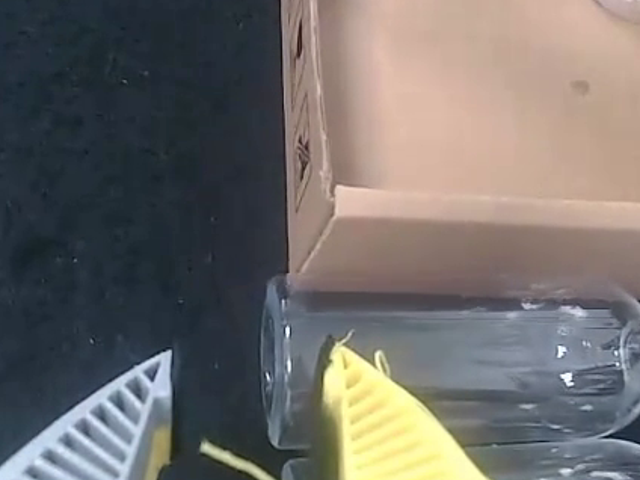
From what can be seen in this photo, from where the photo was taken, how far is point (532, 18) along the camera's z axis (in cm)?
27.1

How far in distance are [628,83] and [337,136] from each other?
11.1 cm

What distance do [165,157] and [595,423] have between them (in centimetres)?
14.6

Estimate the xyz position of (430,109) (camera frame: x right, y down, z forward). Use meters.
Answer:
(0.038, -0.045, 0.246)

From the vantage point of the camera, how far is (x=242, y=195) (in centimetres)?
21.8

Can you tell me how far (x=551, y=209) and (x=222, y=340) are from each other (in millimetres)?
94

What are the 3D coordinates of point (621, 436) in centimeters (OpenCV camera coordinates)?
(8.6, 5.7, 20.5)

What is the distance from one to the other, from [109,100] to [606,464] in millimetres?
180

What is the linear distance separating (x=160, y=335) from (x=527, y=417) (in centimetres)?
10.0

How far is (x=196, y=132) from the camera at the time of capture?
227 millimetres

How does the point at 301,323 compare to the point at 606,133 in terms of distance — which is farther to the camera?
the point at 606,133

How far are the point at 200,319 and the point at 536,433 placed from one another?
95 mm

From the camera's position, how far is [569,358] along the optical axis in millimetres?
174

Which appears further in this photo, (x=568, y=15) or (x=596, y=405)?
(x=568, y=15)

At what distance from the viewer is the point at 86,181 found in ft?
0.696

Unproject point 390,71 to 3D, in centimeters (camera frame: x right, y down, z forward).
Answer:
(2.4, -5.9, 25.0)

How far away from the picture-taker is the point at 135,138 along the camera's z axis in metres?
0.223

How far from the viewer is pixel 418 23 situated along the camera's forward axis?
0.262 m

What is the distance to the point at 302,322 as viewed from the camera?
16.7 cm

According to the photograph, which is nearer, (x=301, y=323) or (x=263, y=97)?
(x=301, y=323)

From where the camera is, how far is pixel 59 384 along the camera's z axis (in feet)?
0.598
